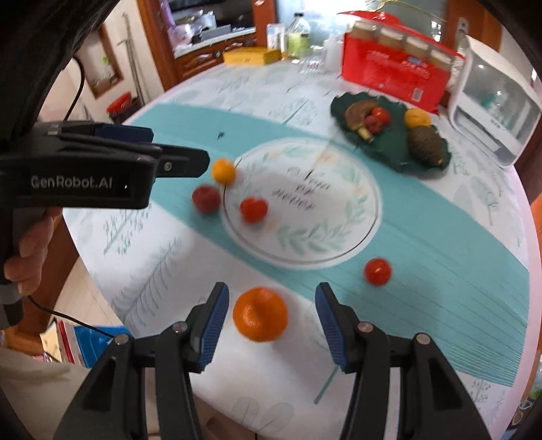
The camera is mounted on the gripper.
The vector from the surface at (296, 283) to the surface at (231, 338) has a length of 8.1cm.
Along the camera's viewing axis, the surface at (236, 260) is 20.6cm out.
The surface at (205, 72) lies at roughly 52.8cm from the camera.
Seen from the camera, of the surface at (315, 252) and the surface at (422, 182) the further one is the surface at (422, 182).
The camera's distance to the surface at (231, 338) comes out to 17.0cm.
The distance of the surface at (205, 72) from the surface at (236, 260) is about 69.5cm.
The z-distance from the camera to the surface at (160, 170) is 9.0cm.
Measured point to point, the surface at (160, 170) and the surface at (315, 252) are 16.2cm apart.
